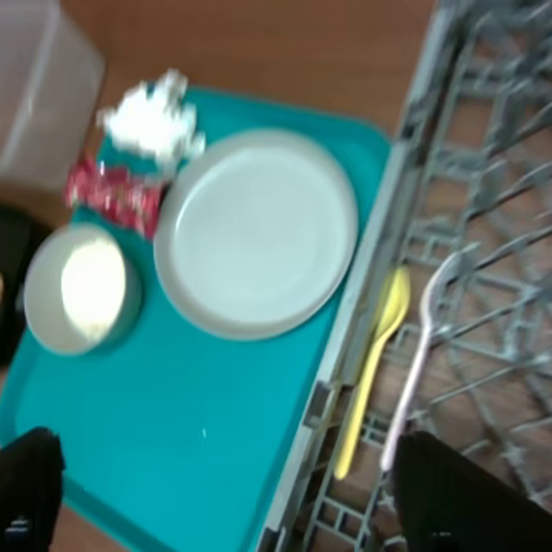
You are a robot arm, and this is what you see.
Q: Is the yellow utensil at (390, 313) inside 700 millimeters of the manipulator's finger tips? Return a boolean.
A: True
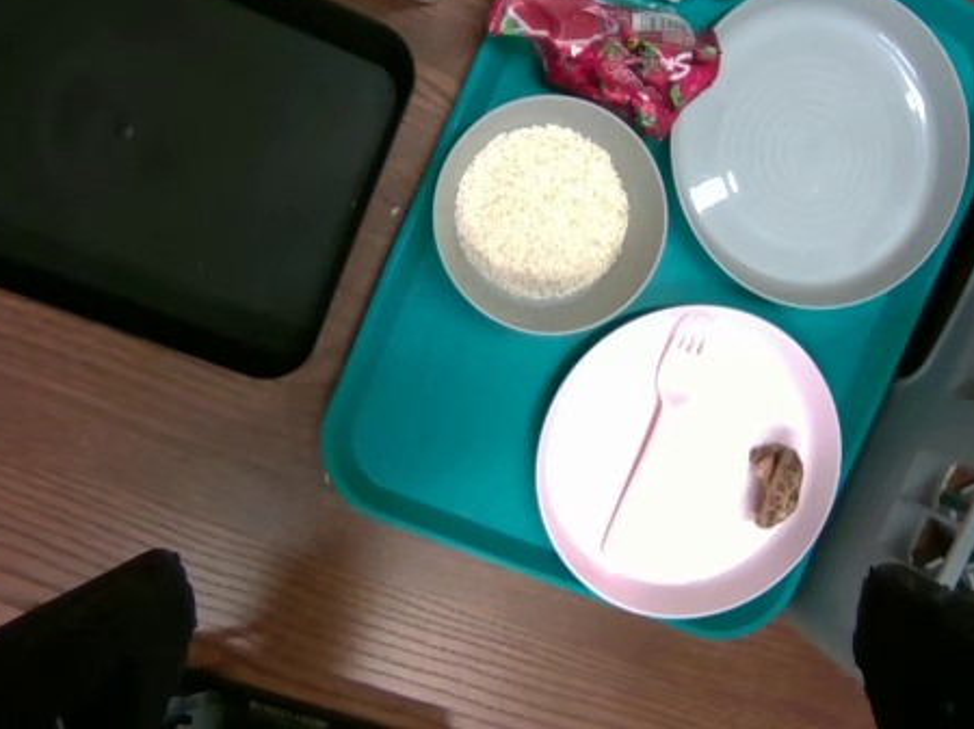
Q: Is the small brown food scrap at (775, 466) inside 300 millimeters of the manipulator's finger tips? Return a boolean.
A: False
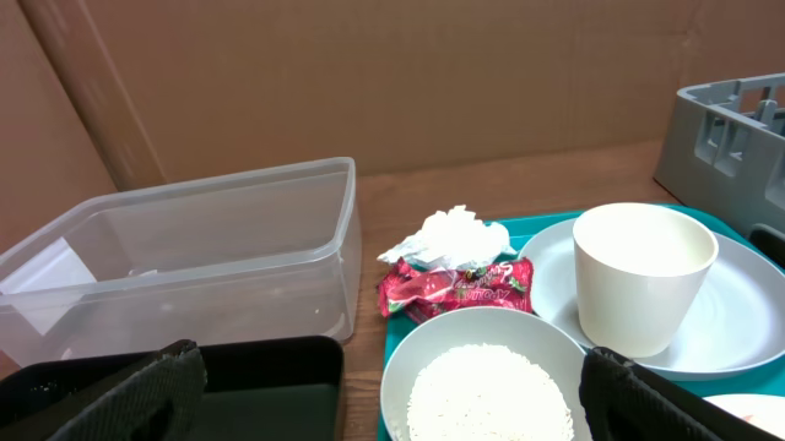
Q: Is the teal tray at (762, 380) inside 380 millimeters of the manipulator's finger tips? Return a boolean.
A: True
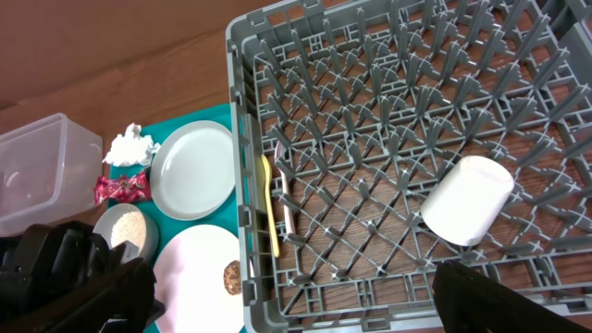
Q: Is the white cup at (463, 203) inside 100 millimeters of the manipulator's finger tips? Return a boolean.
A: False
